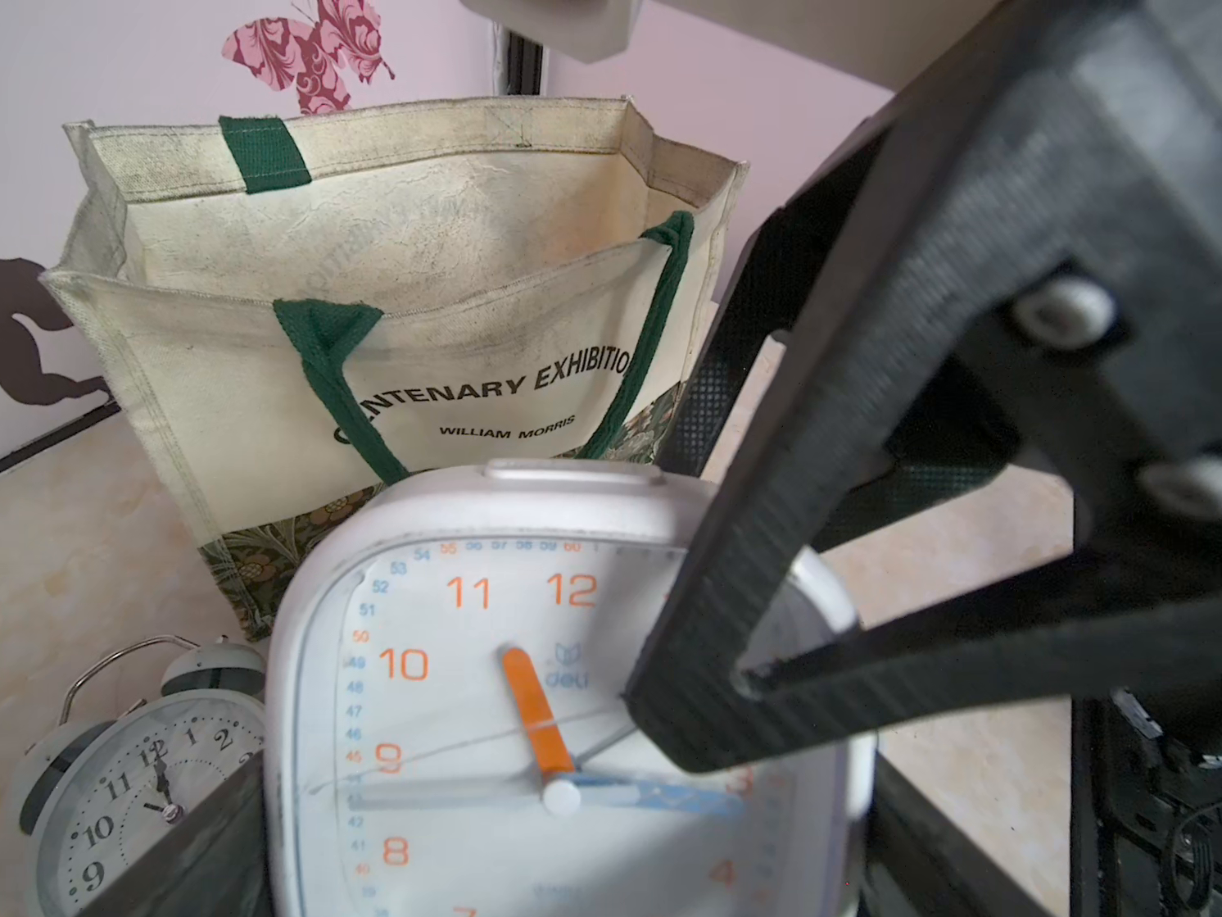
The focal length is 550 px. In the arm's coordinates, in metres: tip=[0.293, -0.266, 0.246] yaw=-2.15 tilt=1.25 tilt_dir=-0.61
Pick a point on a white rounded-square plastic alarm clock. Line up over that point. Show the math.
White rounded-square plastic alarm clock: at (437, 853)
Where the gripper would land: (549, 781)
Offset right in the image ≈ -0.017 m
Offset up in the image ≈ -0.012 m
Image right, in the arm's axes = (cos(yaw), sin(yaw)) = (cos(-2.15), sin(-2.15)) = (-0.547, -0.837)
Image up, in the arm's axes = (-sin(yaw), cos(yaw)) = (0.837, -0.547)
Move = offset right × image right + offset up × image up = -0.017 × (-0.547, -0.837) + (-0.012) × (0.837, -0.547) = (-0.001, 0.021) m
New position = tip + move = (0.293, -0.266) + (-0.001, 0.021) = (0.292, -0.245) m
Length of the move = √((-0.001)² + 0.021²) = 0.021 m
Lined up already (within 0.02 m)? 0.021 ≥ 0.02, so no
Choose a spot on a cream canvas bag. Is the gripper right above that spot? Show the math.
Cream canvas bag: at (232, 401)
Where the gripper would land: (549, 781)
Offset right in the image ≈ -0.133 m
Offset up in the image ≈ 0.156 m
Image right, in the arm's axes = (cos(yaw), sin(yaw)) = (cos(-2.15), sin(-2.15)) = (-0.547, -0.837)
Image up, in the arm's axes = (-sin(yaw), cos(yaw)) = (0.837, -0.547)
Move = offset right × image right + offset up × image up = -0.133 × (-0.547, -0.837) + 0.156 × (0.837, -0.547) = (0.203, 0.026) m
New position = tip + move = (0.293, -0.266) + (0.203, 0.026) = (0.496, -0.240) m
Length of the move = √(0.203² + 0.026²) = 0.205 m
Lined up (within 0.02 m)? 0.205 ≥ 0.02, so no
